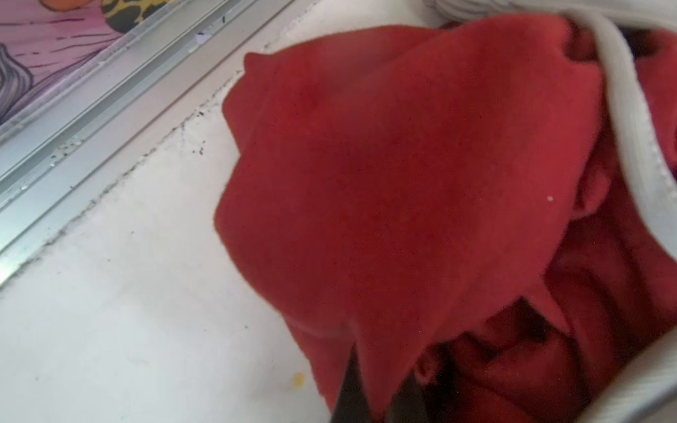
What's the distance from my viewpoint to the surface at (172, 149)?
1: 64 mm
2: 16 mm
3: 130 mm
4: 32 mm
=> 3
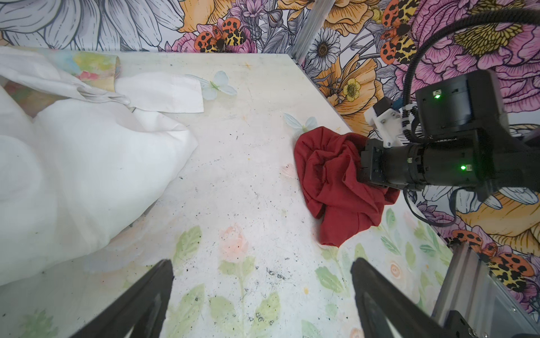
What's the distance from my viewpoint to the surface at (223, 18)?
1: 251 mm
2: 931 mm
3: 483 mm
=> 3
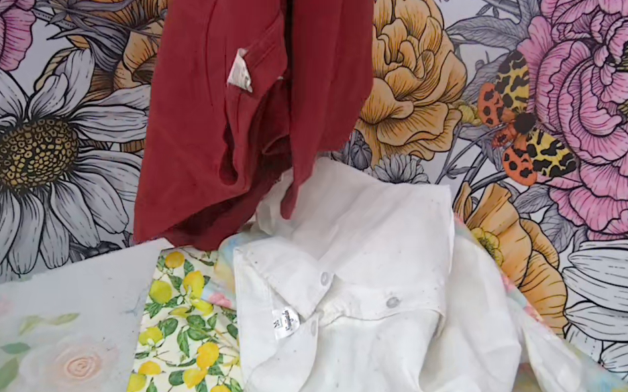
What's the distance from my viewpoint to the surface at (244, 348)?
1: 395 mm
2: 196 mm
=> 1
